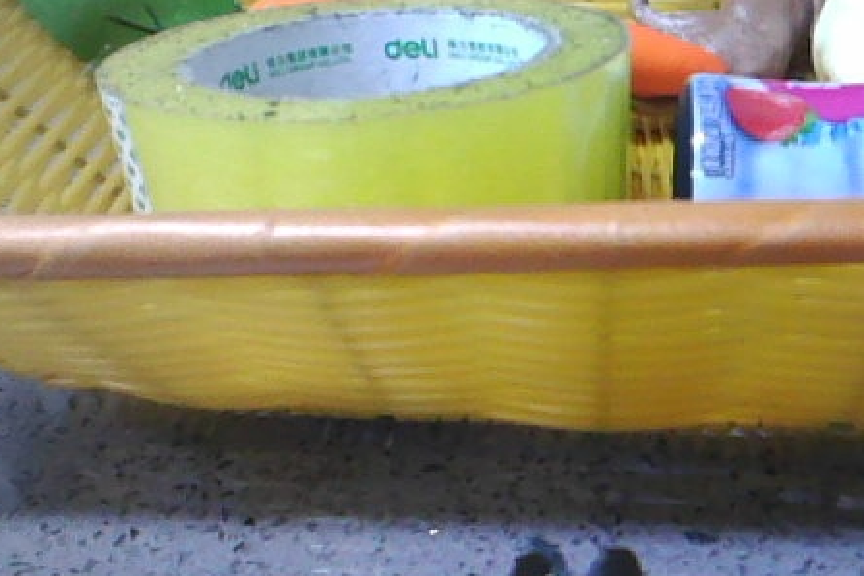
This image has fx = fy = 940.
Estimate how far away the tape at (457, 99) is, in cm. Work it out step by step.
Physical span ~ 10.2 cm
Edges: (105, 106), (629, 97)
Apparent span = sqrt((629 - 105)**2 + (106 - 97)**2) = 524 px
Depth = focal length * physical span / apparent span = 940 * 10.2 / 524 = 18.3 cm
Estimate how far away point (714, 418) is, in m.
0.175
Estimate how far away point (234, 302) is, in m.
0.146
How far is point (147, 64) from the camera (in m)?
0.199
